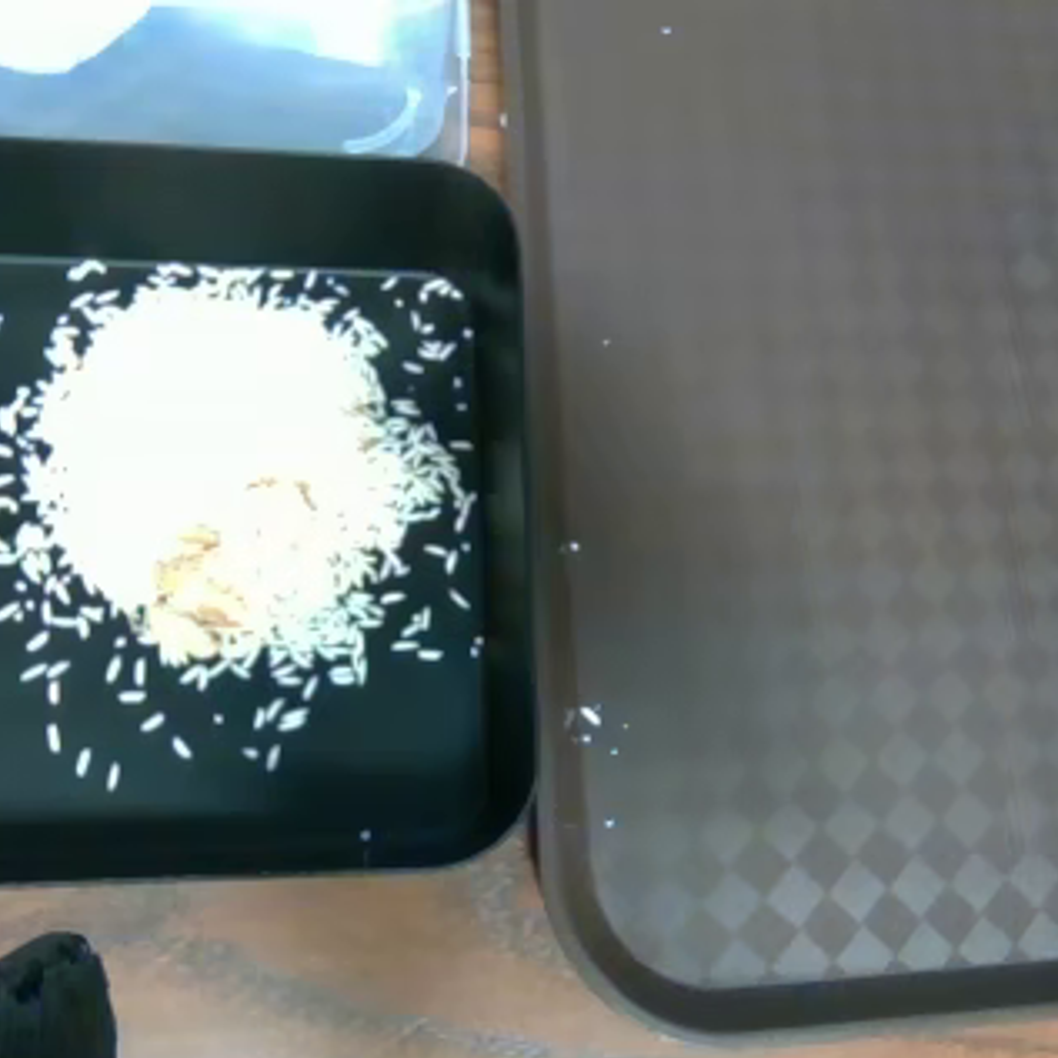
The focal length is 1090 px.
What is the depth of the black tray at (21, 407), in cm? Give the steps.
Real span ≈ 19.0 cm
Opposite edges: (21, 145), (21, 879)
Span in pixels = 879 - 145 = 734 px
Distance from the camera = focal length * real span / span in pixels = 1090 * 19.0 / 734 = 28.2 cm
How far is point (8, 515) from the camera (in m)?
0.287
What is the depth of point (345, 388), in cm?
31.0
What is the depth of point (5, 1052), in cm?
8.2
